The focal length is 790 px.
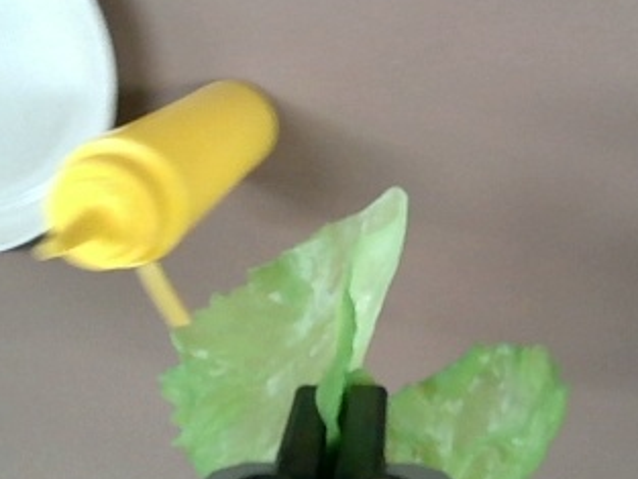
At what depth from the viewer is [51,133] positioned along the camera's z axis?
1.370ft

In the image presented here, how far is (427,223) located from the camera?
0.405 meters

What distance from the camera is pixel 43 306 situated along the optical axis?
471 millimetres

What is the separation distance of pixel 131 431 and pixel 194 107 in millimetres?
232

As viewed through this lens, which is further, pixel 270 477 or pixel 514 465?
pixel 514 465

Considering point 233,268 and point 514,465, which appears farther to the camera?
point 233,268

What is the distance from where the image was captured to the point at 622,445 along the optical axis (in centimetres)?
43.0

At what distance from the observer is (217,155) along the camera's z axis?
0.319m

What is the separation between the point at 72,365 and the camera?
18.96 inches

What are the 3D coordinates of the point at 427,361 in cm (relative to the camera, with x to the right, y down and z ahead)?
(5.9, 6.5, 43.4)

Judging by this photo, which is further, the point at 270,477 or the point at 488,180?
the point at 488,180

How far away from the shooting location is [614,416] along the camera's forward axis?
1.392 feet

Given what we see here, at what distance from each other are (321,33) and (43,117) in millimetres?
151

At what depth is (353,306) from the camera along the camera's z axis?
185 millimetres

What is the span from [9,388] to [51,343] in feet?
0.144

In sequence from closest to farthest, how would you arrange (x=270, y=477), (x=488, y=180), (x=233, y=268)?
1. (x=270, y=477)
2. (x=488, y=180)
3. (x=233, y=268)

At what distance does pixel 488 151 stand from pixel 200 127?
14.6 cm

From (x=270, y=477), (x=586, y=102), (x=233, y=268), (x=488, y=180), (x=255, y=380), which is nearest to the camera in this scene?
(x=270, y=477)

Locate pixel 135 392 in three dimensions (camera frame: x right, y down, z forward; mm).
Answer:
(-104, 87, 480)

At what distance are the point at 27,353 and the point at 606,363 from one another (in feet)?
1.074

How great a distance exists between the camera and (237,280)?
1.441ft

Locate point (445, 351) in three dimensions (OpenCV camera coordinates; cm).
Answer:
(6.9, 6.0, 42.9)

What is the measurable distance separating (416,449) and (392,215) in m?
0.055
